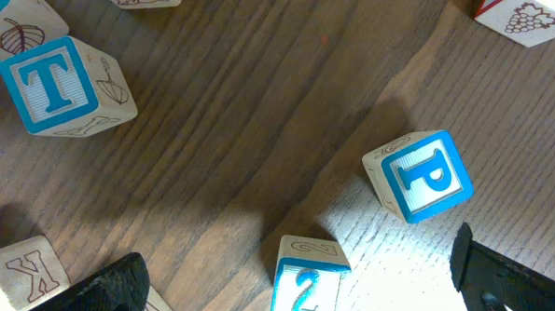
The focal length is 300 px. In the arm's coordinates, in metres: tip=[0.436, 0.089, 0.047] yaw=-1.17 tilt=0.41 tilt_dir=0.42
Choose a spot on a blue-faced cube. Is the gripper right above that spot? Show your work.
Blue-faced cube: pixel (312, 269)
Going straight down, the gripper lands at: (296, 251)
Gap right in the picture ≈ 0.006 m
Gap up in the picture ≈ -0.007 m
Picture right, in the arm's axes = (cos(yaw), sin(yaw)) = (cos(-1.17), sin(-1.17)) = (0.390, -0.921)
Picture up, in the arm's axes = (-sin(yaw), cos(yaw)) = (0.921, 0.390)
Move = gap right × picture right + gap up × picture up = 0.006 × (0.390, -0.921) + (-0.007) × (0.921, 0.390) = (-0.004, -0.008) m
Goal = tip + move = (0.436, 0.089) + (-0.004, -0.008) = (0.432, 0.081) m
Distance to move = √((-0.004)² + (-0.008)²) = 0.009 m
Lined up (within 0.02 m)? 0.009 < 0.02, so yes
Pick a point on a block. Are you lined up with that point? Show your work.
Block: pixel (69, 91)
Going straight down, the gripper lands at: (296, 251)
Gap right in the picture ≈ -0.086 m
Gap up in the picture ≈ 0.063 m
Picture right, in the arm's axes = (cos(yaw), sin(yaw)) = (cos(-1.17), sin(-1.17)) = (0.390, -0.921)
Picture up, in the arm's axes = (-sin(yaw), cos(yaw)) = (0.921, 0.390)
Move = gap right × picture right + gap up × picture up = -0.086 × (0.390, -0.921) + 0.063 × (0.921, 0.390) = (0.024, 0.104) m
Goal = tip + move = (0.436, 0.089) + (0.024, 0.104) = (0.460, 0.193) m
Distance to move = √(0.024² + 0.104²) = 0.107 m
Lined up (within 0.02 m)? 0.107 ≥ 0.02, so no
